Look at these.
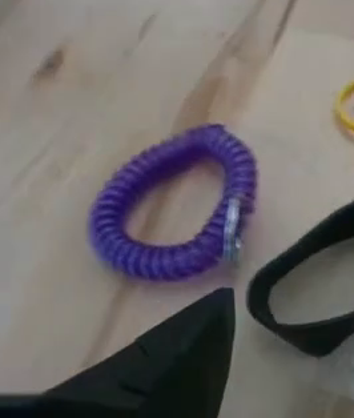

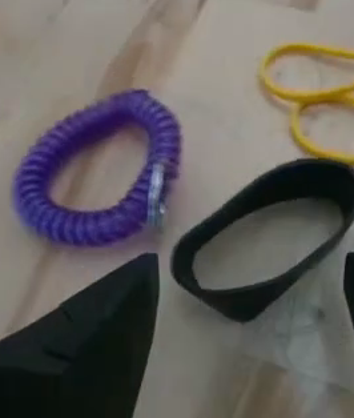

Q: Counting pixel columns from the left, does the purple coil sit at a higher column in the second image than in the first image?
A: no
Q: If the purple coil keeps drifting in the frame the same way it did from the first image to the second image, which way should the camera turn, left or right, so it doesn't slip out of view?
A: left
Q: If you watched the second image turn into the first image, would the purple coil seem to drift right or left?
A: right
